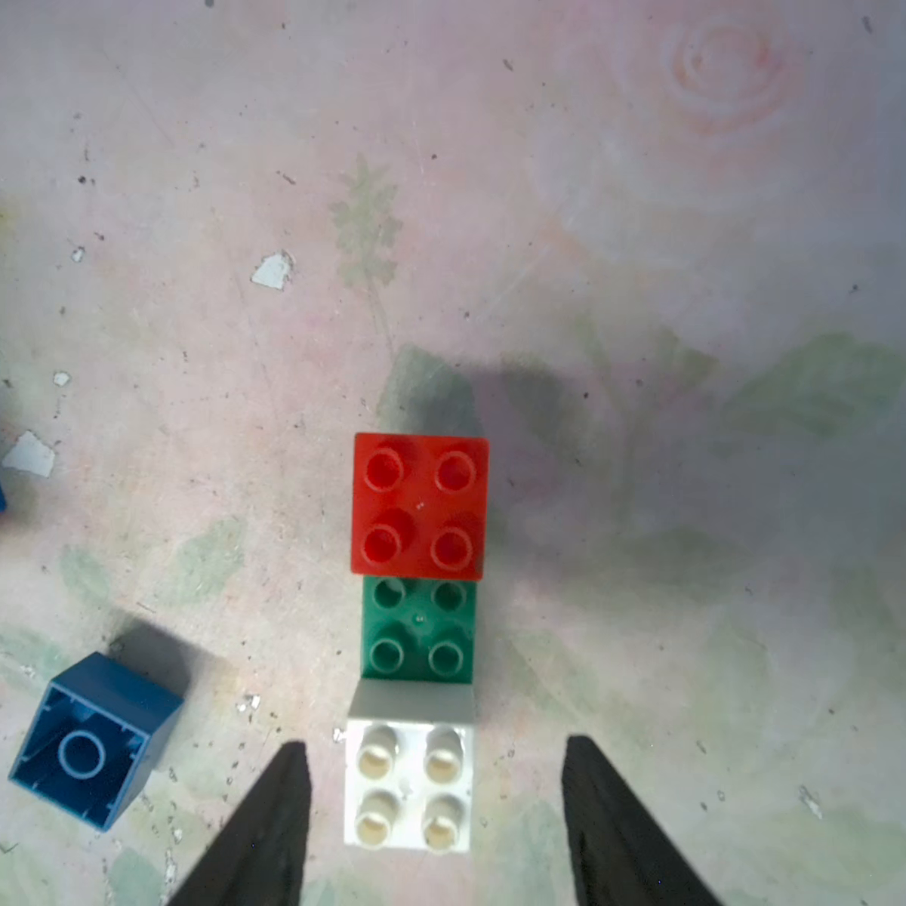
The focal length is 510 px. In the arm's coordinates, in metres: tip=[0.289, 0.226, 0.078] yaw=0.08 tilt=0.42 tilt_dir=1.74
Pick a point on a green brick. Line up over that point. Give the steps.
Green brick: pixel (417, 628)
Going straight down, the gripper lands at: (429, 662)
Gap right in the picture ≈ -0.003 m
Gap up in the picture ≈ 0.007 m
Picture right, in the arm's axes = (cos(yaw), sin(yaw)) = (cos(0.08), sin(0.08)) = (0.997, 0.080)
Picture up, in the arm's axes = (-sin(yaw), cos(yaw)) = (-0.080, 0.997)
Move = gap right × picture right + gap up × picture up = -0.003 × (0.997, 0.080) + 0.007 × (-0.080, 0.997) = (-0.004, 0.007) m
Target = tip + move = (0.289, 0.226) + (-0.004, 0.007) = (0.285, 0.233) m
Length of the move = √((-0.004)² + 0.007²) = 0.008 m
Lined up already (within 0.02 m)? 0.008 < 0.02, so yes
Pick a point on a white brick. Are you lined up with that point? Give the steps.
White brick: pixel (411, 785)
Going straight down, the gripper lands at: (429, 662)
Gap right in the picture ≈ -0.004 m
Gap up in the picture ≈ -0.021 m
Picture right, in the arm's axes = (cos(yaw), sin(yaw)) = (cos(0.08), sin(0.08)) = (0.997, 0.080)
Picture up, in the arm's axes = (-sin(yaw), cos(yaw)) = (-0.080, 0.997)
Move = gap right × picture right + gap up × picture up = -0.004 × (0.997, 0.080) + (-0.021) × (-0.080, 0.997) = (-0.002, -0.021) m
Target = tip + move = (0.289, 0.226) + (-0.002, -0.021) = (0.287, 0.205) m
Length of the move = √((-0.002)² + (-0.021)²) = 0.021 m
Lined up (within 0.02 m)? 0.021 ≥ 0.02, so no
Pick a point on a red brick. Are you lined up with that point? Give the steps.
Red brick: pixel (420, 506)
Going straight down, the gripper lands at: (429, 662)
Gap right in the picture ≈ -0.002 m
Gap up in the picture ≈ 0.040 m
Picture right, in the arm's axes = (cos(yaw), sin(yaw)) = (cos(0.08), sin(0.08)) = (0.997, 0.080)
Picture up, in the arm's axes = (-sin(yaw), cos(yaw)) = (-0.080, 0.997)
Move = gap right × picture right + gap up × picture up = -0.002 × (0.997, 0.080) + 0.040 × (-0.080, 0.997) = (-0.005, 0.040) m
Target = tip + move = (0.289, 0.226) + (-0.005, 0.040) = (0.284, 0.266) m
Length of the move = √((-0.005)² + 0.040²) = 0.040 m
Lined up (within 0.02 m)? 0.040 ≥ 0.02, so no
